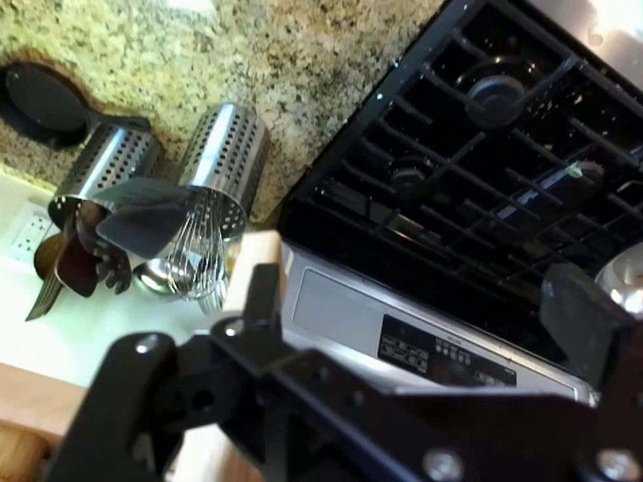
Estimate the distance from the camera to the steel range at [335, 304]. Tell me briefly. The steel range at [335, 304] sits 32.3 inches from the camera.
What's the camera's distance to the spot at pixel [582, 212]? Use a full sentence. The camera sees the spot at pixel [582, 212] at a depth of 32.8 inches.
